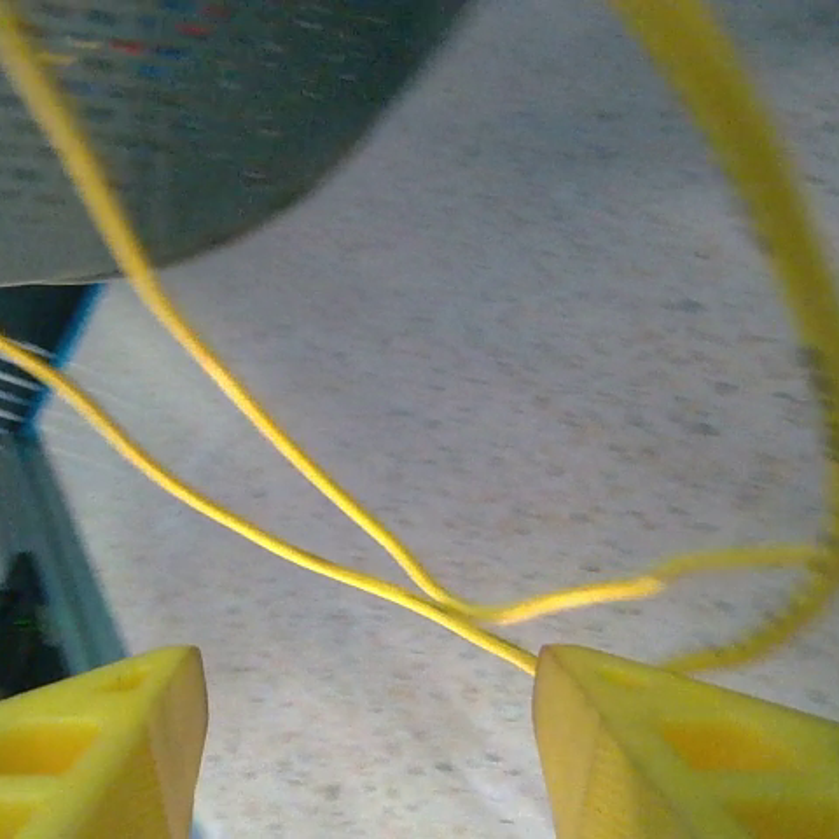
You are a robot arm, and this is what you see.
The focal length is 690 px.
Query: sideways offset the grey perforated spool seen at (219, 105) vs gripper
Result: 22mm left
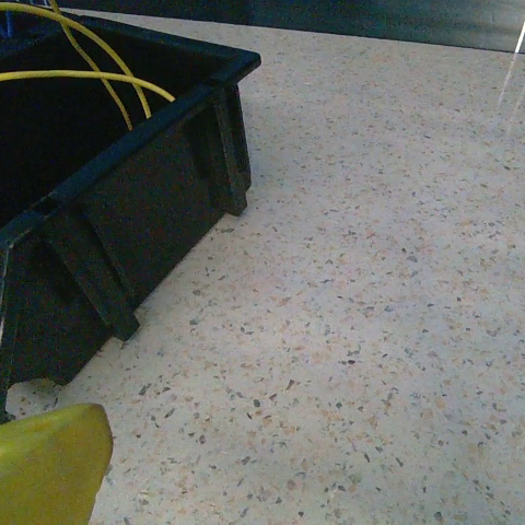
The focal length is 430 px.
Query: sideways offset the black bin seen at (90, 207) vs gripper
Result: 79mm left
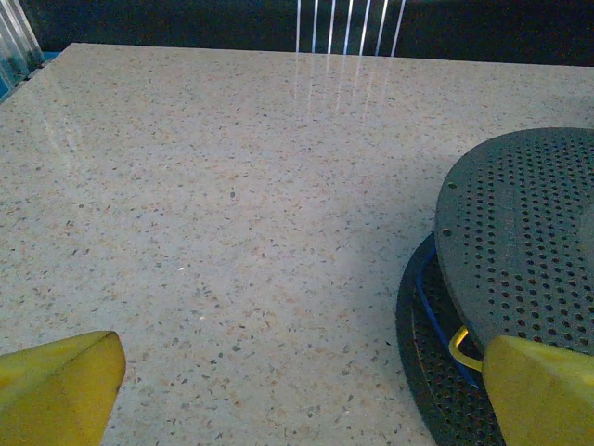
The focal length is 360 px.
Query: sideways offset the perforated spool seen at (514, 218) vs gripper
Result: 88mm right
